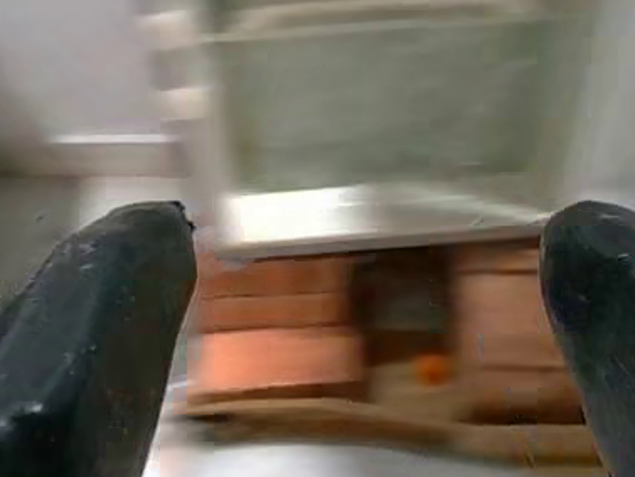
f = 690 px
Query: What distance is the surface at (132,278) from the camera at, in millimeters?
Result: 75 millimeters or so.
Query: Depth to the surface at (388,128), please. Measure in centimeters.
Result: Estimated at 83.7 centimeters.
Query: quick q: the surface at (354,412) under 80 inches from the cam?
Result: Yes.
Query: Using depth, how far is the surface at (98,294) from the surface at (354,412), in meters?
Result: Close to 0.827 meters.
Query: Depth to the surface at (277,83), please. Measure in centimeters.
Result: 79.0 centimeters or so.
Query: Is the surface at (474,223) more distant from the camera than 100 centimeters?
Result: No.
